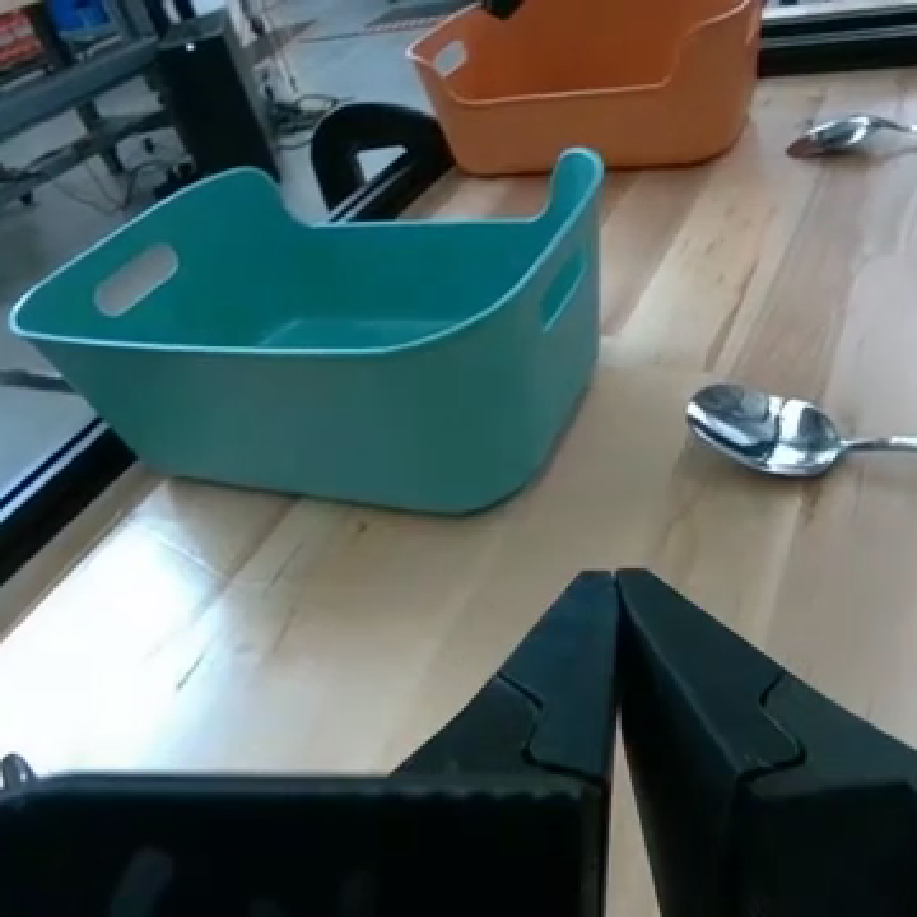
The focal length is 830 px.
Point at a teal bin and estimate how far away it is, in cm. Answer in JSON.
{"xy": [345, 360], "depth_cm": 23.4}
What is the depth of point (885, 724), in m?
0.200
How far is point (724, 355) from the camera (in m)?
0.330
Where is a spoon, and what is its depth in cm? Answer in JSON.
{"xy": [770, 431], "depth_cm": 26.9}
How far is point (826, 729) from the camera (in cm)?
6.4
